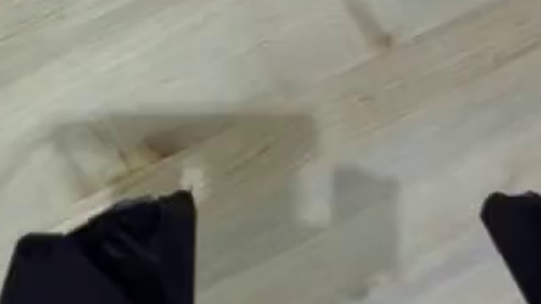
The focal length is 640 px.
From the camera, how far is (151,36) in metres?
0.43

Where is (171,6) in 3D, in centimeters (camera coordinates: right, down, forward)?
(-6.8, -10.0, 43.3)

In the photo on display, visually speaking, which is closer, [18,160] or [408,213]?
[18,160]

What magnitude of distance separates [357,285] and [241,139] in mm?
127

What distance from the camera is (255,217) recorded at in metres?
0.43

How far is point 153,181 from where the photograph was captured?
1.393ft

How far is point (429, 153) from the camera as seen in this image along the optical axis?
45.7 centimetres

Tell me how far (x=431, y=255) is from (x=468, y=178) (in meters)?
0.06

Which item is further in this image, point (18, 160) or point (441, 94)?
point (441, 94)

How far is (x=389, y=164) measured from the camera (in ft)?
1.48

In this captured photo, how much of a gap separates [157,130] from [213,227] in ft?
0.25

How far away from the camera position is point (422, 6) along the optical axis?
1.517 ft

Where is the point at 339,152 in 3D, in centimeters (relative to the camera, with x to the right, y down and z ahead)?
(4.7, 0.0, 44.7)

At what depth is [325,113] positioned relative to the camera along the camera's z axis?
0.45 metres

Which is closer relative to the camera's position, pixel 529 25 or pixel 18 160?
pixel 18 160

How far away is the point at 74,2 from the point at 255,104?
0.14m

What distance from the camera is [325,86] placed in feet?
1.47

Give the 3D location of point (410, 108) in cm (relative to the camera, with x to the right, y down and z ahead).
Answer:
(9.5, -3.0, 45.7)

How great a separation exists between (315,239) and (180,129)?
11.9 centimetres

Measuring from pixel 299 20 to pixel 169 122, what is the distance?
11.4 centimetres

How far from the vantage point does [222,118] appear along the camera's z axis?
1.427 feet
